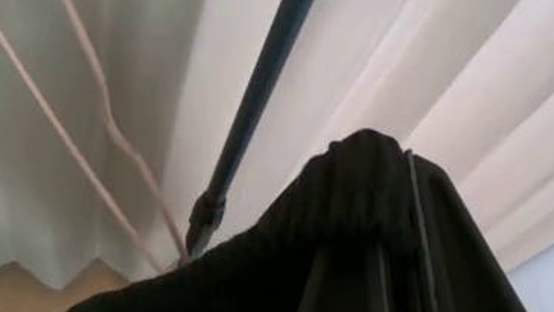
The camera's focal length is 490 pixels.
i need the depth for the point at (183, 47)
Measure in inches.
28.0 inches.
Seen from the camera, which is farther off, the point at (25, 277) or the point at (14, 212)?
The point at (25, 277).
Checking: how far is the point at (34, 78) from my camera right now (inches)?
31.2 inches.
